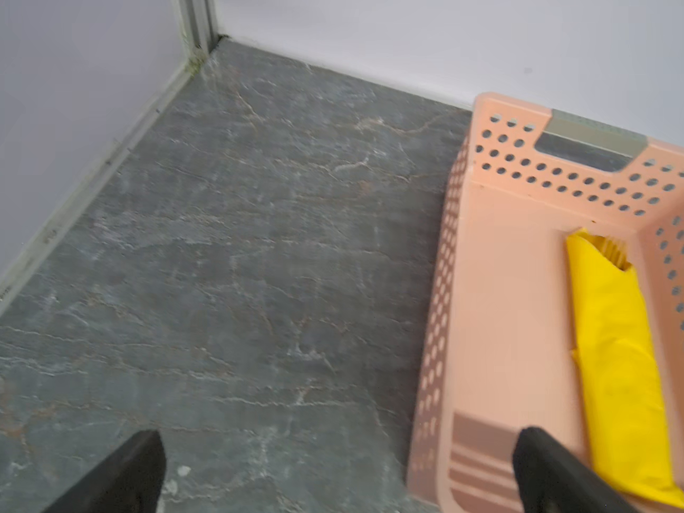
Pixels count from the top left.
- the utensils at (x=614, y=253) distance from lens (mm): 313
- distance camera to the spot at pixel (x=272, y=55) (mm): 432
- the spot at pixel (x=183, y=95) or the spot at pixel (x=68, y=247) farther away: spot at pixel (x=183, y=95)
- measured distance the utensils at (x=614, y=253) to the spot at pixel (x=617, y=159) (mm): 83
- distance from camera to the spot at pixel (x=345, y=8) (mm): 405
